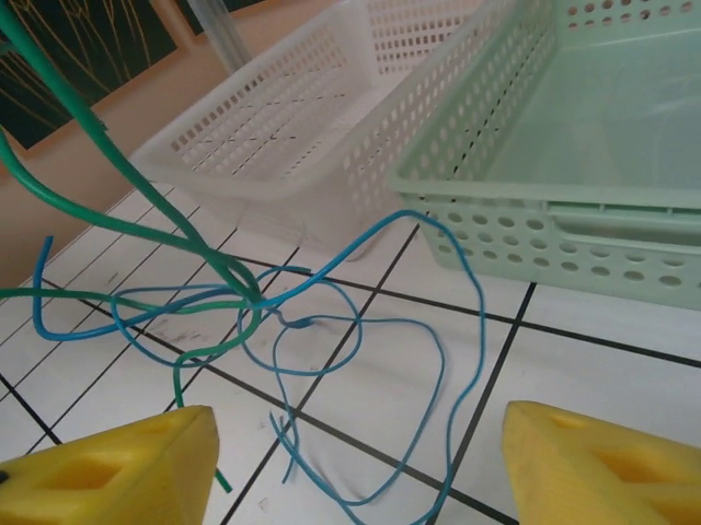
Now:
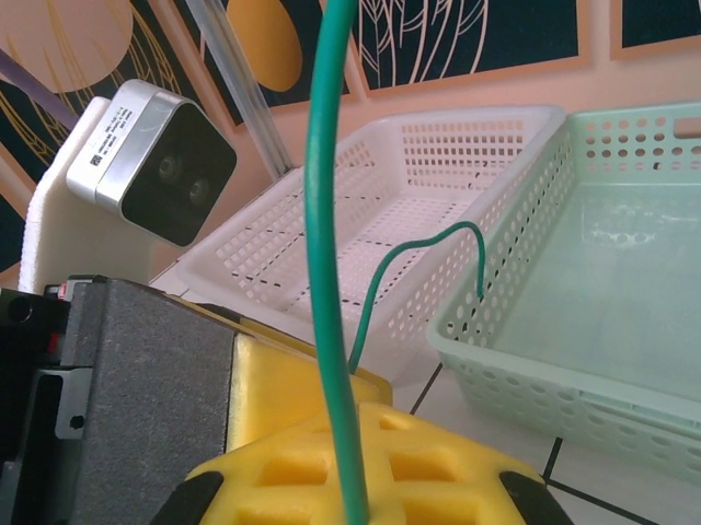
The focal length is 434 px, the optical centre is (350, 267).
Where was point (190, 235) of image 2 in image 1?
moved
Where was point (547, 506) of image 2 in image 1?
on the gripper
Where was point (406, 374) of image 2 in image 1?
[377, 247]
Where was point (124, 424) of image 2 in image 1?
out of view
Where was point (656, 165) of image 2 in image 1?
[645, 14]
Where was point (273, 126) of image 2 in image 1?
[235, 33]
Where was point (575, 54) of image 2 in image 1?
out of view
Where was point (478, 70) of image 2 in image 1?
out of view
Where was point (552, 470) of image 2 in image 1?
[524, 313]
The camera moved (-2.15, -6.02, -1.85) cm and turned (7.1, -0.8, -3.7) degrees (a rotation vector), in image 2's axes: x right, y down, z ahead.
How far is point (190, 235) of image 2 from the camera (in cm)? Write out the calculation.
In image 1: it moved, so can't triangulate
Depth by eye ≈ 15.8 cm
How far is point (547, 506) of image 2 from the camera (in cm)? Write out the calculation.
In image 1: it moves with the camera, so can't triangulate
Depth by eye ≈ 5.5 cm
